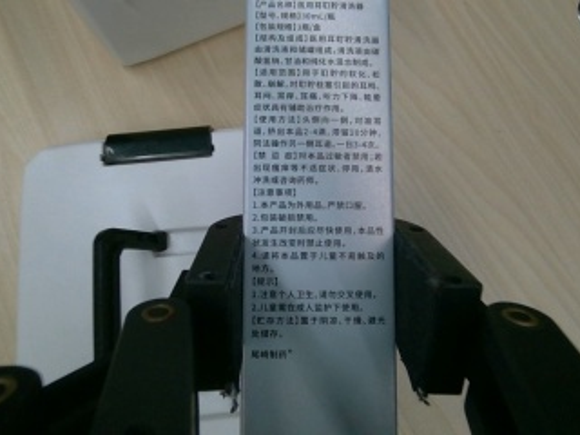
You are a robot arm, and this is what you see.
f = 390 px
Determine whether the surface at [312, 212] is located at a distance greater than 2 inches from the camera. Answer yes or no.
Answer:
Yes
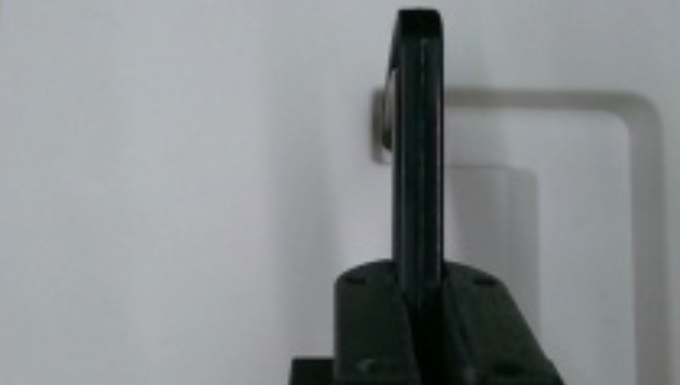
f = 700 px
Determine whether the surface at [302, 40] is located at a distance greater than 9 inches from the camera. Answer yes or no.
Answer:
No
